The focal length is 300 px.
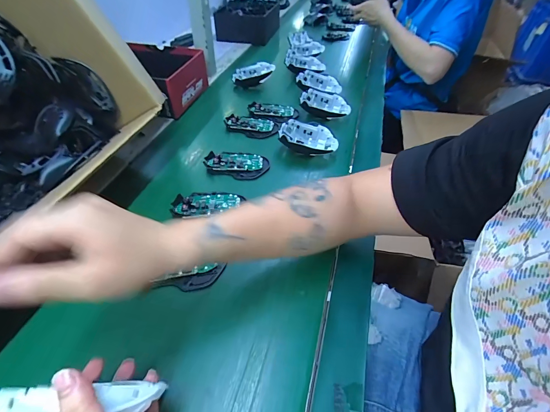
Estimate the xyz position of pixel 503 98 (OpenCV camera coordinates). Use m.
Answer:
(1.027, -0.484, 1.334)

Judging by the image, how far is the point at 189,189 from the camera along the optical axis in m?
0.526

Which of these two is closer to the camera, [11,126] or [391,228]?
[391,228]

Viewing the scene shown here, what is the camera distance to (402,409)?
1.277ft

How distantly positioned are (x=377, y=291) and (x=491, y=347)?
0.908 feet

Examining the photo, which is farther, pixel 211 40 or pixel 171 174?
pixel 211 40

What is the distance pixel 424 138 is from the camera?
893 millimetres

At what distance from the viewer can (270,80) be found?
0.780 meters

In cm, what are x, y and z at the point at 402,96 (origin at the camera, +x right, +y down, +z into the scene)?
(43.5, -37.4, 101.5)

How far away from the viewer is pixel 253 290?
0.385 m

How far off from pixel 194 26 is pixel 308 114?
0.384 m

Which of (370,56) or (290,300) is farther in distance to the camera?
(370,56)

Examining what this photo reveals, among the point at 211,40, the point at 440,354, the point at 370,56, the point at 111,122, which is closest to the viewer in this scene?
the point at 440,354

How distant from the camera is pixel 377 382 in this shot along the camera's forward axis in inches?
17.04

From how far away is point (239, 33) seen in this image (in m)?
1.048

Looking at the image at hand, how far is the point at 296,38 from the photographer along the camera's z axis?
3.318ft

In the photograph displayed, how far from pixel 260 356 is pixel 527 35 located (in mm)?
2480

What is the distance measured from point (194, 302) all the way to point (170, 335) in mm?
44

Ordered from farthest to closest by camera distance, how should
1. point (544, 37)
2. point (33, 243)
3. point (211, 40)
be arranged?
point (544, 37) → point (211, 40) → point (33, 243)

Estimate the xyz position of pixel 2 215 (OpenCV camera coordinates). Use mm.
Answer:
(-317, 11, 345)

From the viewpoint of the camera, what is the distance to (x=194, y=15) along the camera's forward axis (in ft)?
2.401

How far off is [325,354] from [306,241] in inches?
5.14

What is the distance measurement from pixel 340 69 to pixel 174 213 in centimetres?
71.9
